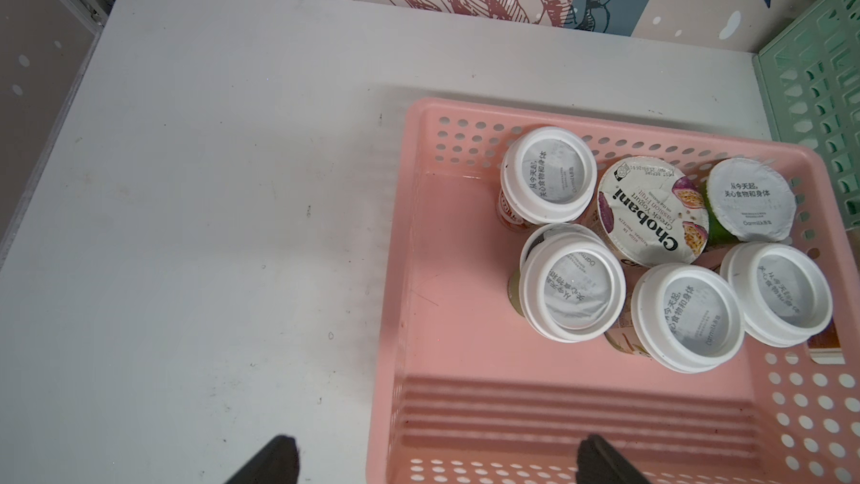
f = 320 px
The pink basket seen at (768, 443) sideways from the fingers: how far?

Right: 27.6cm

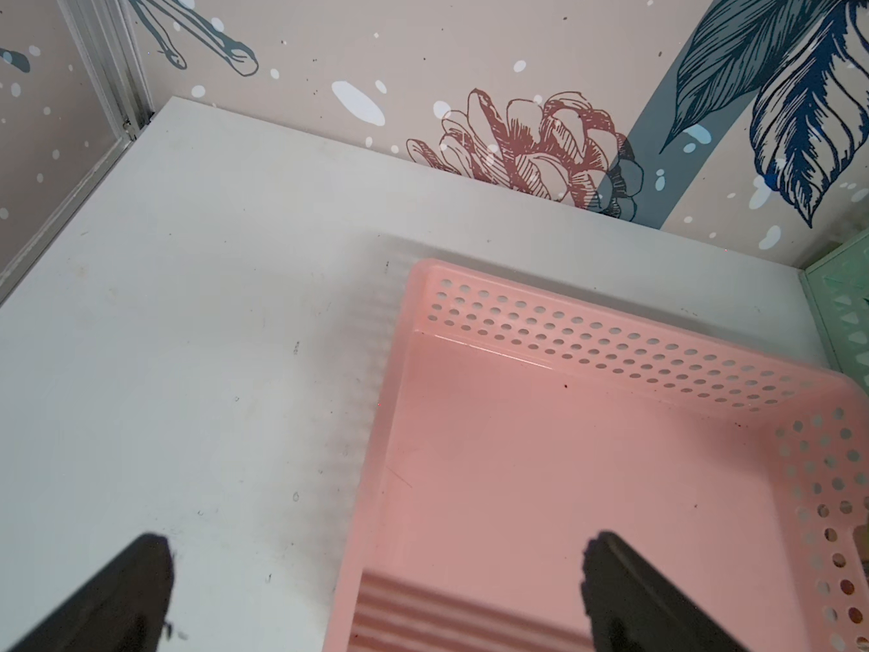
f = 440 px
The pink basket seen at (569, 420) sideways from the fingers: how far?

Right: 15.7cm

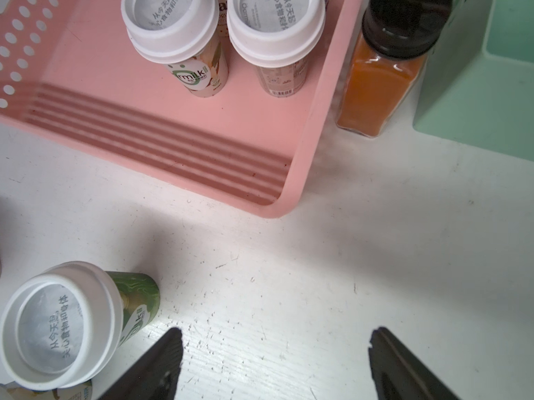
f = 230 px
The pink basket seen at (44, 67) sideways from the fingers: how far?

Left: 25.7cm

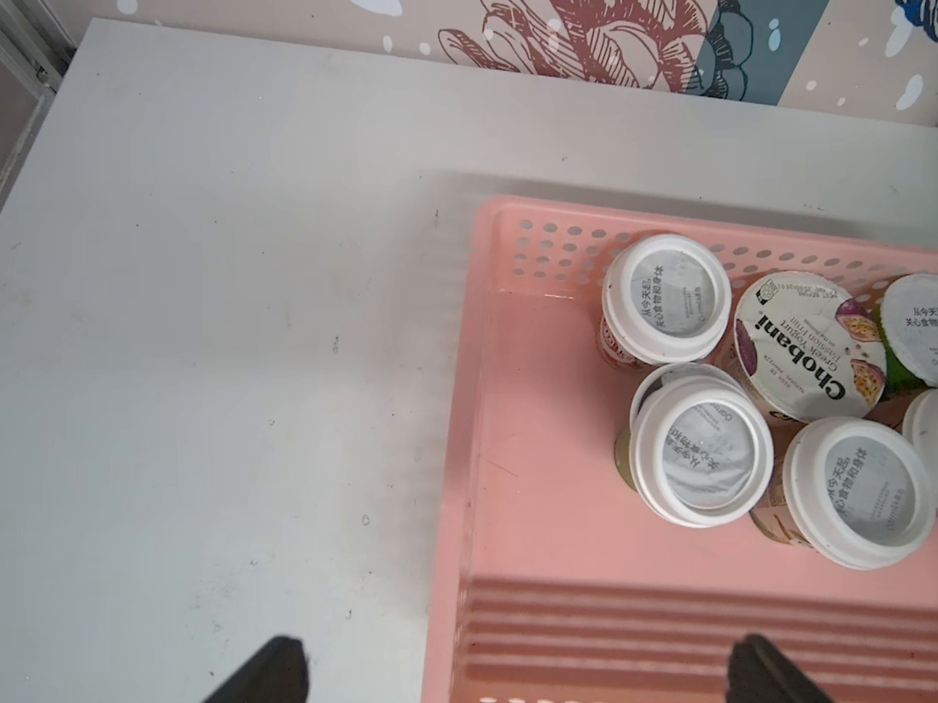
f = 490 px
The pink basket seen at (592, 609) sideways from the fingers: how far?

Right: 4.3cm

